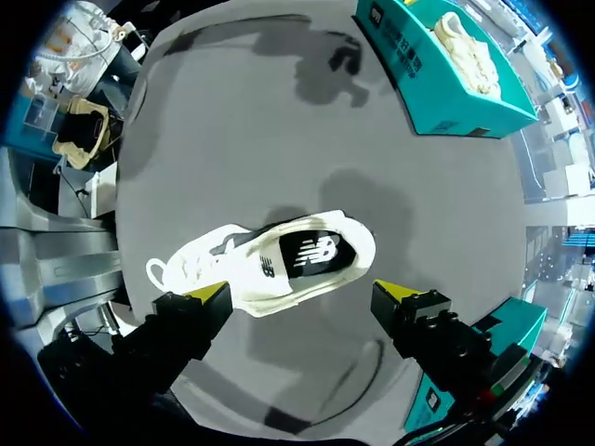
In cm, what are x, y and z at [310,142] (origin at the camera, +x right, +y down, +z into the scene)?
(1.4, -10.6, 27.9)

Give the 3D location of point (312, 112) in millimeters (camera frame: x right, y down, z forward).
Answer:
(18, -159, 281)

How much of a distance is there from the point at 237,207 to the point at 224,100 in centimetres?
19.7

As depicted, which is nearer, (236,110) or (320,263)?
(320,263)

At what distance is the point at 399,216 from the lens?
26.8cm

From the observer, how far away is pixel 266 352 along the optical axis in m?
0.27

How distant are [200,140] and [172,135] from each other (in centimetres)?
7.4

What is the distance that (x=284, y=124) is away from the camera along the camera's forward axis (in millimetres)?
282

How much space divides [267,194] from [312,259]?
113 mm

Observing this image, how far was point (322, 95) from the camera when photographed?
28.2 centimetres

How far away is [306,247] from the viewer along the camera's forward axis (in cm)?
23.0

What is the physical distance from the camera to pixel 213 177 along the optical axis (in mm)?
282

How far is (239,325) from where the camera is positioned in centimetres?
26.9

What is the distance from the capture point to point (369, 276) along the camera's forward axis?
0.27 meters

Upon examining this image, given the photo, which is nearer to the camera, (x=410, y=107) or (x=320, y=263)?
(x=320, y=263)

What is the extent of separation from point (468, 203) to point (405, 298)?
0.32 meters

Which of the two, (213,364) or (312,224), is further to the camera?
(213,364)

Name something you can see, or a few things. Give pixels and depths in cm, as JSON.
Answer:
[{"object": "insole", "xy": [311, 254], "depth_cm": 23.0}]
